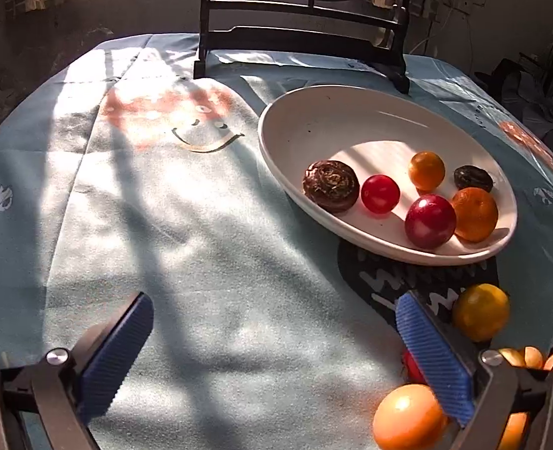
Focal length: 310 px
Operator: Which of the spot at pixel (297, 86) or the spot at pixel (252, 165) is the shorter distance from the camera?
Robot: The spot at pixel (252, 165)
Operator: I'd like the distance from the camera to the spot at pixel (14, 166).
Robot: Approx. 21.1 cm
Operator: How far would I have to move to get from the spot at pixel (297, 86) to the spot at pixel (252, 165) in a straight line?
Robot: Approx. 19.0 cm
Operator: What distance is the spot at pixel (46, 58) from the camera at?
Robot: Approx. 81.3 cm
